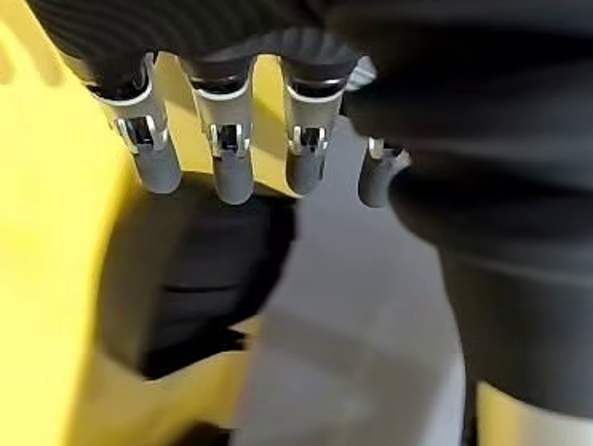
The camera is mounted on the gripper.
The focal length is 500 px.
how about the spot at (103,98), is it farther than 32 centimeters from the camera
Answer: nope
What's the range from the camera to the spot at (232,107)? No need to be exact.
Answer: 16 centimeters
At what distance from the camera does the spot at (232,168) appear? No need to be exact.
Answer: 19 centimeters
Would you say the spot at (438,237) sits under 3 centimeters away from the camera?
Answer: nope
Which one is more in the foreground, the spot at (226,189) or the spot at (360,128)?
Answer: the spot at (360,128)
